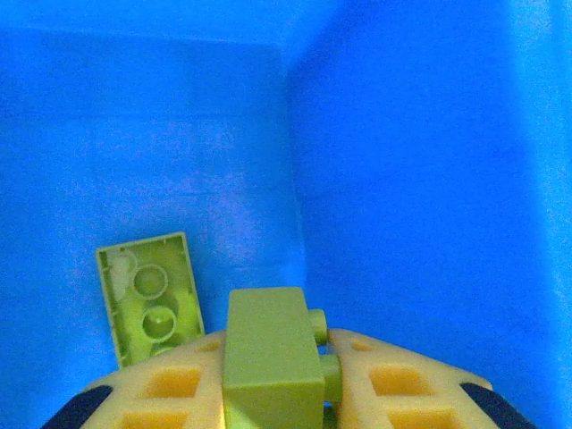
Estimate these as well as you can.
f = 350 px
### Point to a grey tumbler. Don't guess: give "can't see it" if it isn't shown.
can't see it

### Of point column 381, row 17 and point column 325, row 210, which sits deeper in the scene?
The more distant is point column 325, row 210.

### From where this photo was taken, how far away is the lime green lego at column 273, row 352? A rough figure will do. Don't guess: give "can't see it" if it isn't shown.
Roughly 7 centimetres.

